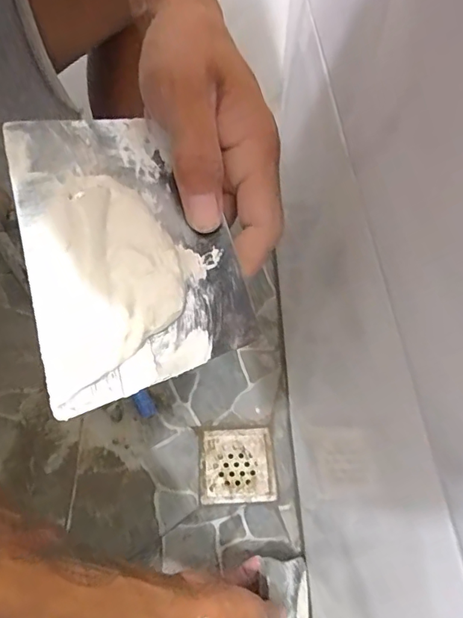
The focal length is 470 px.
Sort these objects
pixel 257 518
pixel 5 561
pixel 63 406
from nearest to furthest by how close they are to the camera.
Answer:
pixel 63 406 → pixel 5 561 → pixel 257 518

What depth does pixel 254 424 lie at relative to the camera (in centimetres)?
64.3

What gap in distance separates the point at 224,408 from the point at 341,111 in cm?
41.9

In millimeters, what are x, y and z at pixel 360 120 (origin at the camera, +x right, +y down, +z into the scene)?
(83, -121, 316)

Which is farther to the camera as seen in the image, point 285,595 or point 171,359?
point 285,595

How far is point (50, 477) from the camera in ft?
1.902

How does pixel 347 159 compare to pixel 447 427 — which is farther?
pixel 347 159

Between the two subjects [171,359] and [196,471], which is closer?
[171,359]

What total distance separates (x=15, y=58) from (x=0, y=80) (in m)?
0.020

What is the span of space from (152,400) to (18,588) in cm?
36.5

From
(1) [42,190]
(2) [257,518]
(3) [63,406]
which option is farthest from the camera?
(2) [257,518]

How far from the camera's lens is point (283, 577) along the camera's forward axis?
1.542ft

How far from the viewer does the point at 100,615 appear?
0.325 m

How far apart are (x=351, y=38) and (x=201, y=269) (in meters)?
0.221

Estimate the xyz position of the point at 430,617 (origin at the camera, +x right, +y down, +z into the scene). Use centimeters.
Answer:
(9.1, 14.3, 21.1)

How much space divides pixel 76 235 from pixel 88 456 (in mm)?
461

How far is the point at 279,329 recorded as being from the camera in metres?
0.708

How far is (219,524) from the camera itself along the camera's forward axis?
564 mm

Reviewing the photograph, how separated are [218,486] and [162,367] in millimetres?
445

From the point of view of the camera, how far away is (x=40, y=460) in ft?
1.941

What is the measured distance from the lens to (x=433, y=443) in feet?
0.686

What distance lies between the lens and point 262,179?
219 millimetres

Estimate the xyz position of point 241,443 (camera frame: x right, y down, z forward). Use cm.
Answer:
(1.2, 18.3, 63.0)
